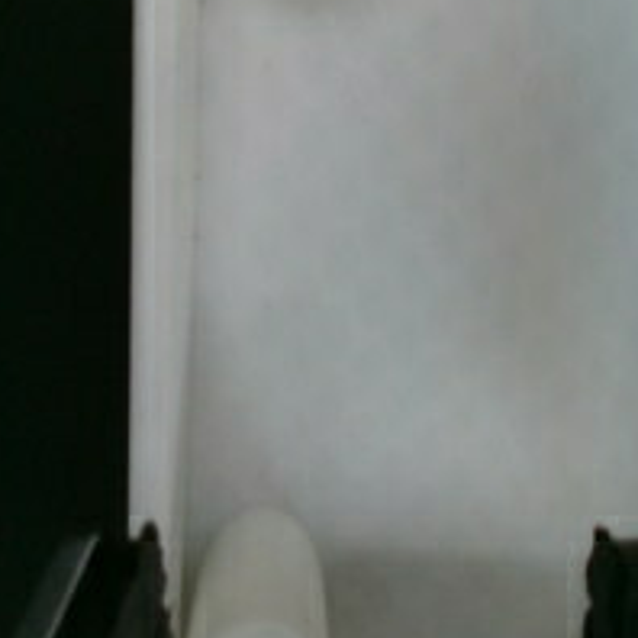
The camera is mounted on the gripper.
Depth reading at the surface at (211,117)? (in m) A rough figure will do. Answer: 0.11 m
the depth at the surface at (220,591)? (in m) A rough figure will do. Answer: 0.12 m
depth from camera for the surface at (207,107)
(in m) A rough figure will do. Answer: 0.11 m
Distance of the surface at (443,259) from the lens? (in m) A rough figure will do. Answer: 0.12 m
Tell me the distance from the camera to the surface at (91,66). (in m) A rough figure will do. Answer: 0.11 m
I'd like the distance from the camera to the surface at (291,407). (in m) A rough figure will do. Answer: 0.12 m
